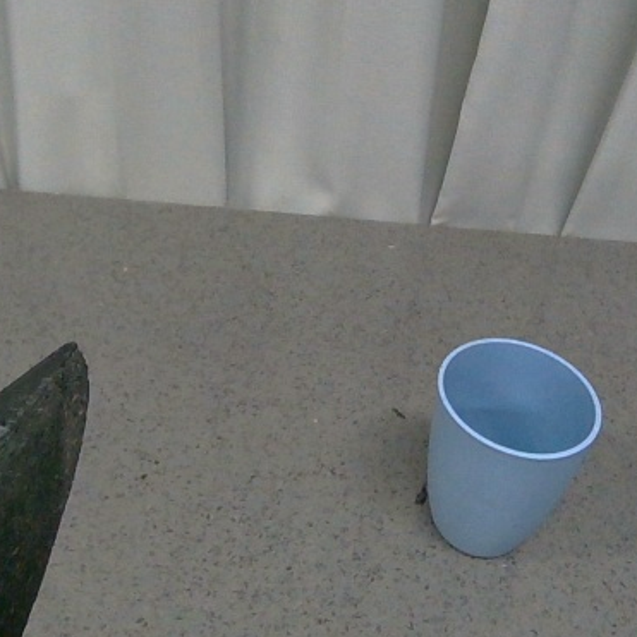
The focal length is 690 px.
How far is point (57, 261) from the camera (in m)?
0.572
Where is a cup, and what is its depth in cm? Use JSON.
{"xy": [517, 421], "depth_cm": 38.7}
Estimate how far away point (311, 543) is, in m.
0.375
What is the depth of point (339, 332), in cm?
52.0
